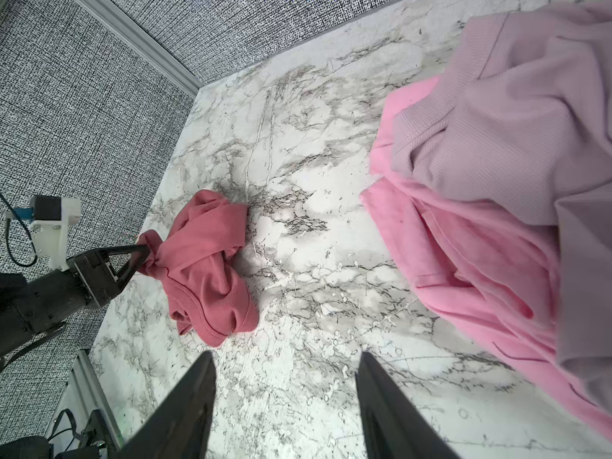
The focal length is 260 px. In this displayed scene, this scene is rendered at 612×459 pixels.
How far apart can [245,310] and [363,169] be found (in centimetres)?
21.4

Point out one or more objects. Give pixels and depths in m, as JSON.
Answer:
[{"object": "greyish-mauve cloth", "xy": [526, 139], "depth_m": 0.152}]

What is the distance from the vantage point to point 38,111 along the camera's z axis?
503 millimetres

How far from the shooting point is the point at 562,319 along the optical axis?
0.465 feet

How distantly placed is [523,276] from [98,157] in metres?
0.799

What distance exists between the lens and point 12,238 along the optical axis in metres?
0.501

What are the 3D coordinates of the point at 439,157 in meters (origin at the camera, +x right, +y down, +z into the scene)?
(0.091, -0.047, 0.183)

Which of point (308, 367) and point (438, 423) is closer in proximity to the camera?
point (438, 423)

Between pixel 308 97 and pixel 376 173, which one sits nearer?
pixel 376 173

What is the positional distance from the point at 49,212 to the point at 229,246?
0.733 feet

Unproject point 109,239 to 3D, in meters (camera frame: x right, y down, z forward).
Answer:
(-0.514, 0.024, 0.637)

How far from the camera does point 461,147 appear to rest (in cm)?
17.3

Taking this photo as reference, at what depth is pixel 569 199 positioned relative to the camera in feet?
0.465

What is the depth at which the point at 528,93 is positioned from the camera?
15.0cm

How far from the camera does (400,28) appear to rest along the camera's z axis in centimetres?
34.1

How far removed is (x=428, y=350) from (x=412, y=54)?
307mm

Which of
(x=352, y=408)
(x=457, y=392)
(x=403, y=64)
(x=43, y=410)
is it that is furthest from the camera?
(x=43, y=410)

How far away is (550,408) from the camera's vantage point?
6.91 inches
